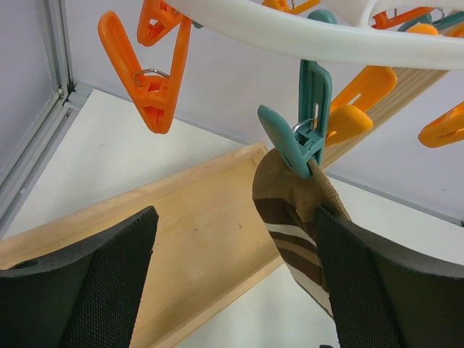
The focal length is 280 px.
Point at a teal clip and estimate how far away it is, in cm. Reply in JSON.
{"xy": [301, 143], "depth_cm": 13.2}
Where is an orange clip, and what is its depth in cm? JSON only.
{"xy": [445, 130], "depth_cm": 17.3}
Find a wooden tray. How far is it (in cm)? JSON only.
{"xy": [214, 249], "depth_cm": 52.2}
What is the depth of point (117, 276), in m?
0.100
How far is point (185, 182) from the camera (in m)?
0.540
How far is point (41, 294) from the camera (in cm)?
6.2
